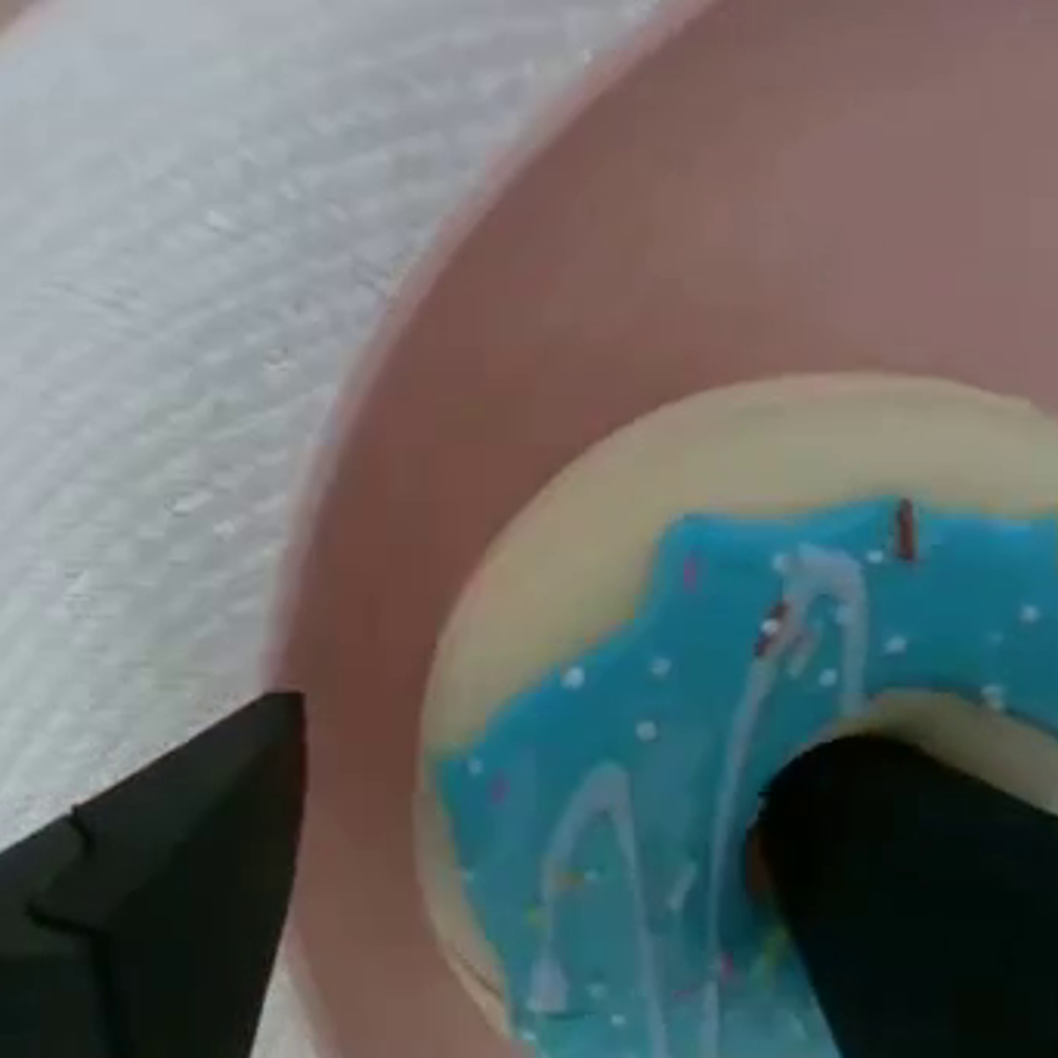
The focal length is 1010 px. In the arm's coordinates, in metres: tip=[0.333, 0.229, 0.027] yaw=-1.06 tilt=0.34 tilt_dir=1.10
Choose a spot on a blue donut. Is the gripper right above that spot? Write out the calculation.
Blue donut: pixel (685, 706)
Spot straight below the gripper: (536, 744)
Gap right in the image ≈ 0.015 m
Gap up in the image ≈ 0.008 m
Image right, in the arm's axes = (cos(yaw), sin(yaw)) = (cos(-1.06), sin(-1.06)) = (0.489, -0.872)
Image up, in the arm's axes = (-sin(yaw), cos(yaw)) = (0.872, 0.489)
Move = gap right × image right + gap up × image up = 0.015 × (0.489, -0.872) + 0.008 × (0.872, 0.489) = (0.014, -0.009) m
New position = tip + move = (0.333, 0.229) + (0.014, -0.009) = (0.347, 0.220) m
Length of the move = √(0.014² + (-0.009)²) = 0.017 m
Lined up (within 0.02 m)? 0.017 < 0.02, so yes
